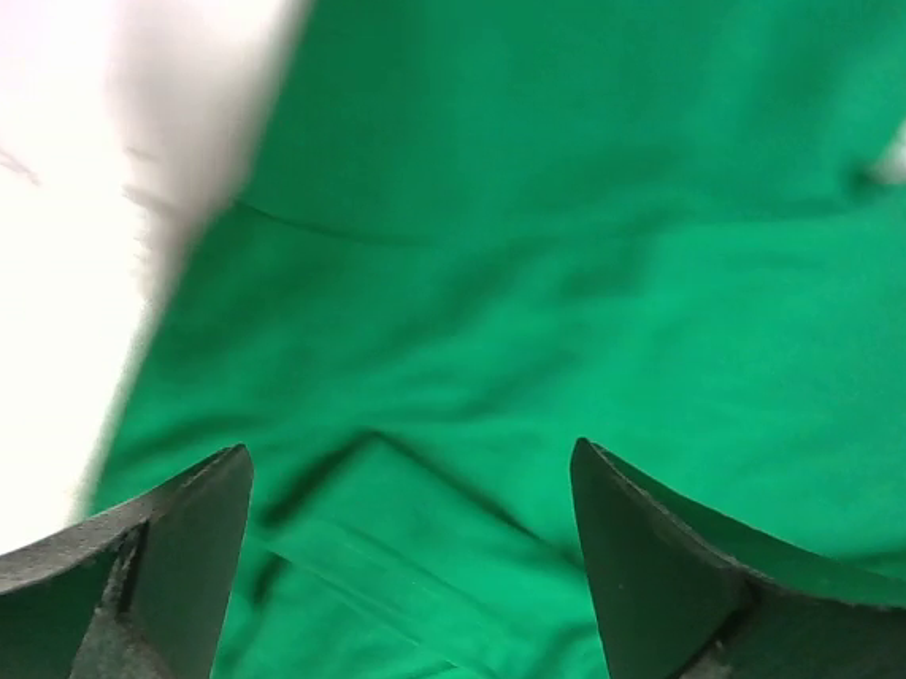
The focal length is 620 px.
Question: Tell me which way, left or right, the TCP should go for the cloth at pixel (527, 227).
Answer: Right

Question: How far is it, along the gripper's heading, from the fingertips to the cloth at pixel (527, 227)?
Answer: About 0.066 m

